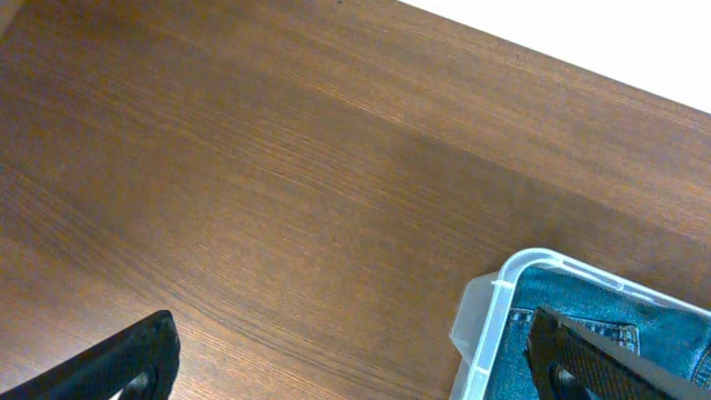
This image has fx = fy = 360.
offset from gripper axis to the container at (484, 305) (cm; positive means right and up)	9.0, -10.4
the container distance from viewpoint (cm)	25.1
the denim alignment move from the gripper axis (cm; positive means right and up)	19.5, -10.2
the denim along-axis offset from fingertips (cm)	9.5
